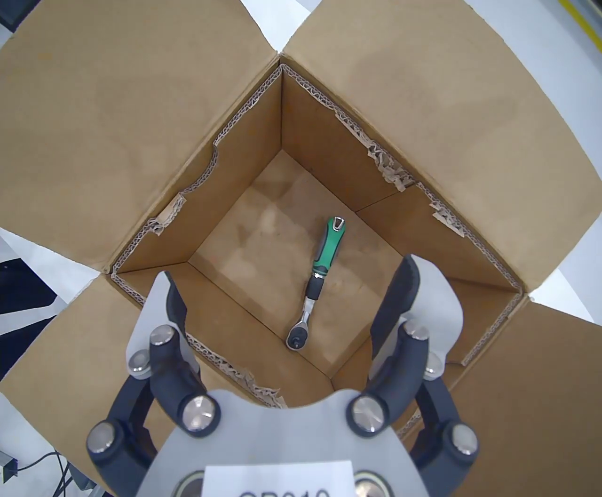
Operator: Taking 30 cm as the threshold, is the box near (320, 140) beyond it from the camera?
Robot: No.
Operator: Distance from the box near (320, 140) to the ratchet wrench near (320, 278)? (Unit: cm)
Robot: 18.2
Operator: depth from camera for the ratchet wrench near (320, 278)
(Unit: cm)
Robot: 32.7
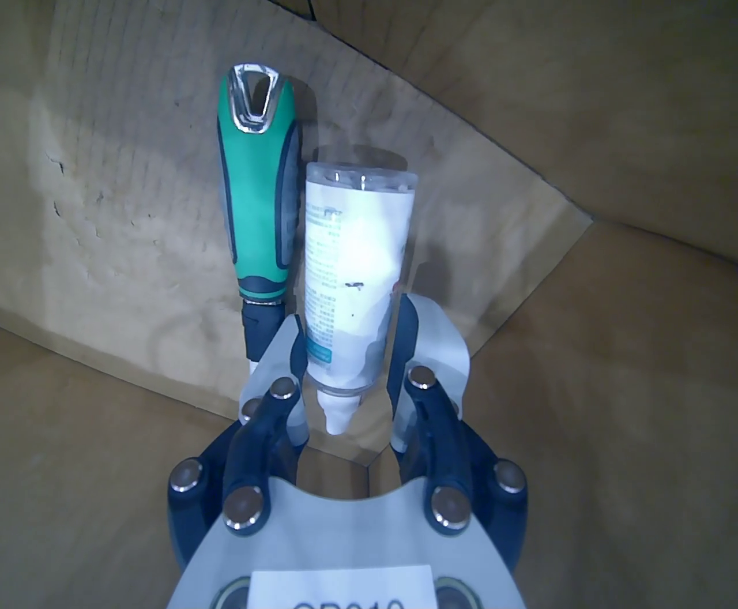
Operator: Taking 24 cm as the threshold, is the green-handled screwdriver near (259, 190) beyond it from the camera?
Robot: No.
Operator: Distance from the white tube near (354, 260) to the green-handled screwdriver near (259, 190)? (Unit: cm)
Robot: 4.7
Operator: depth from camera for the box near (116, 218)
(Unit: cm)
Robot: 13.1
